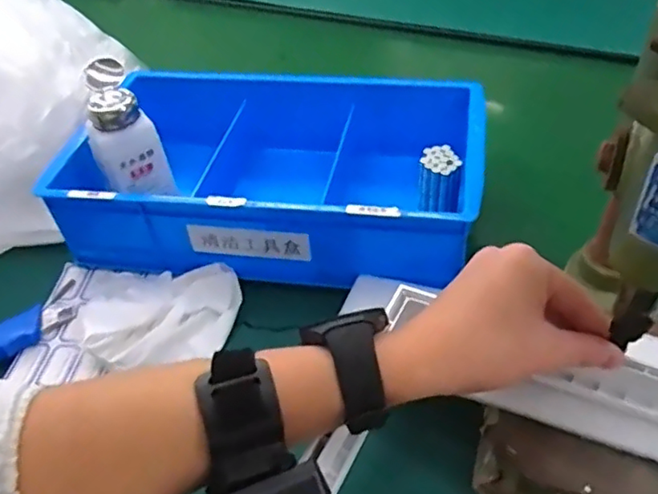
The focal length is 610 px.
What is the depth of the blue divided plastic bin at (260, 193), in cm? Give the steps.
Edges: (39, 177), (484, 188)
True span ≈ 40.3 cm
Span in pixels = √((484 − 39)² + (188 − 177)²) = 445 px
Distance = focal length × true span ÷ span in pixels = 610 × 40.3 ÷ 445 = 55.2 cm
